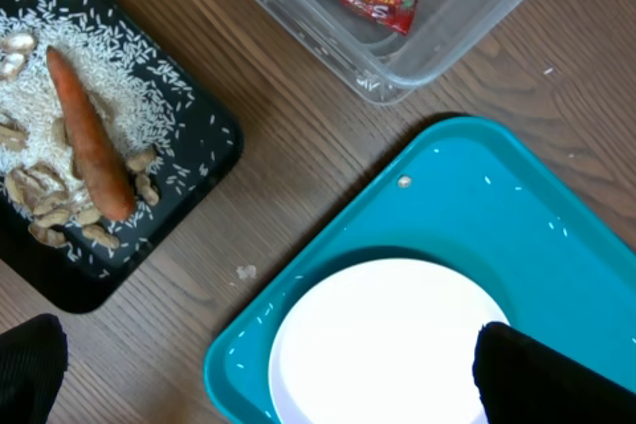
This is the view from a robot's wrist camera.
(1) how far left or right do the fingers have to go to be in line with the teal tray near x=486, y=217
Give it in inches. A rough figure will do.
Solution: 6 in right, approximately.
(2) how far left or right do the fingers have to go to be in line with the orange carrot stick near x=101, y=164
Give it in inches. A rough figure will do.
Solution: 5 in left, approximately.
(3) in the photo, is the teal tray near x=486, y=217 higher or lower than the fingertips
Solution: The teal tray near x=486, y=217 is higher in the photo.
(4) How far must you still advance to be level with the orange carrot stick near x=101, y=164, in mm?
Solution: That'd be 205 mm.
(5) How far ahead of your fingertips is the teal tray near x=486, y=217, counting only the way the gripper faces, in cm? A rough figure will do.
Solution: 21 cm from the fingertips.
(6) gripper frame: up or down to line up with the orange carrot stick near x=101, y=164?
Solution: Move down.
